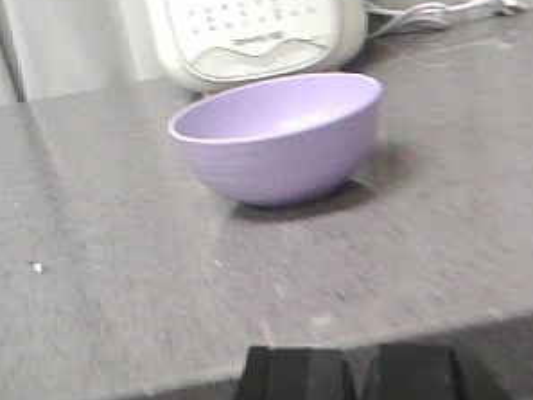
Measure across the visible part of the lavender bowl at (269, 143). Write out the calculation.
True size ≈ 11.4 cm
Edge pixels: (185, 159), (376, 123)
Size in the image = √((376 − 185)² + (159 − 123)²) = 194 px
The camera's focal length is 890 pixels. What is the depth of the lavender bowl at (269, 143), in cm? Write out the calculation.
Depth = focal length × true size / size in the image = 890 × 11.4 / 194 = 52.3 cm
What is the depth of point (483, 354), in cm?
38.7
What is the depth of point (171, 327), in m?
0.428
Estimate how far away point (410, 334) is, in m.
0.383
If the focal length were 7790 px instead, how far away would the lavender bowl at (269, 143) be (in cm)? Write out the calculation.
Depth = focal length × true size / size in the image = 7790 × 11.4 / 194 = 457.8 cm
